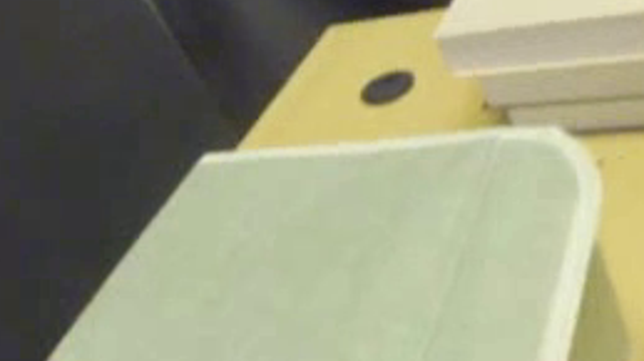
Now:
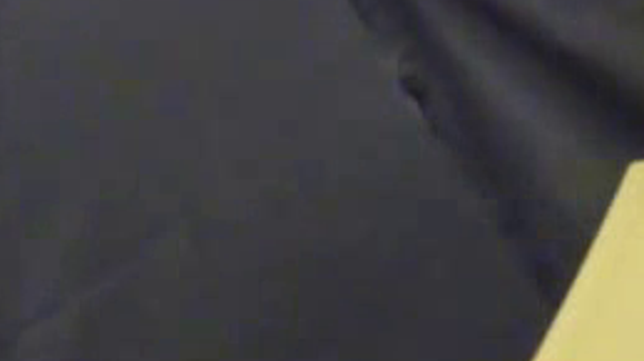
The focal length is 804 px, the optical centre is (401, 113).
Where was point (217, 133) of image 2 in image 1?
out of view
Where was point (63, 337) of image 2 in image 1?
out of view
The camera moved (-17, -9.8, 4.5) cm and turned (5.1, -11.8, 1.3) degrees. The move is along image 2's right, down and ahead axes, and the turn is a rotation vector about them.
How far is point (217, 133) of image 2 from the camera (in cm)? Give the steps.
Same point in image 1: out of view, so can't triangulate
Depth ≈ 87.4 cm
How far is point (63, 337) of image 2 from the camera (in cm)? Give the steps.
Same point in image 1: out of view, so can't triangulate
Depth ≈ 78.4 cm
